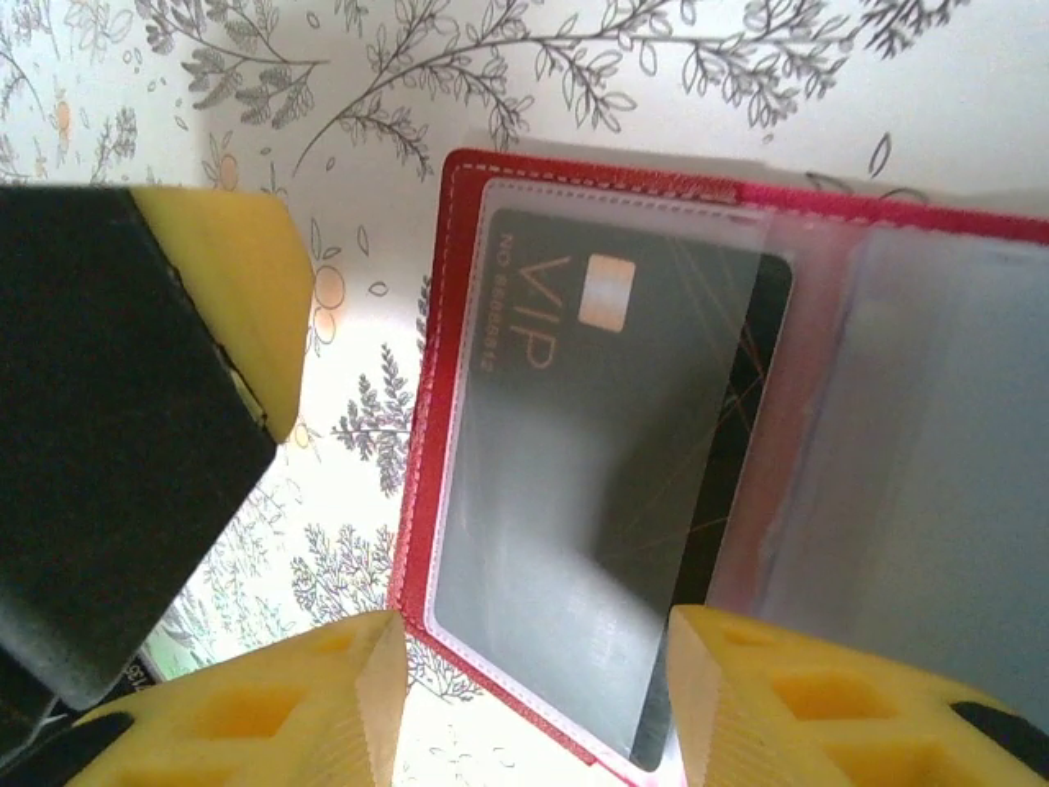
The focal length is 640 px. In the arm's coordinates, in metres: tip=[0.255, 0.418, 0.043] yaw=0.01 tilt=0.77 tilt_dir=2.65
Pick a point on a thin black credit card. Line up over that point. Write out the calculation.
Thin black credit card: at (607, 476)
Where the gripper would land: (628, 583)
Error right in the image ≈ -0.004 m
Error up in the image ≈ 0.019 m
Image right, in the arm's axes = (cos(yaw), sin(yaw)) = (cos(0.01), sin(0.01)) = (1.000, 0.010)
Image up, in the arm's axes = (-sin(yaw), cos(yaw)) = (-0.010, 1.000)
Move = error right × image right + error up × image up = -0.004 × (1.000, 0.010) + 0.019 × (-0.010, 1.000) = (-0.004, 0.019) m
Goal = tip + move = (0.255, 0.418) + (-0.004, 0.019) = (0.251, 0.437) m
Distance to move = √((-0.004)² + 0.019²) = 0.019 m
Already lined up (within 0.02 m)? 0.019 < 0.02, so yes
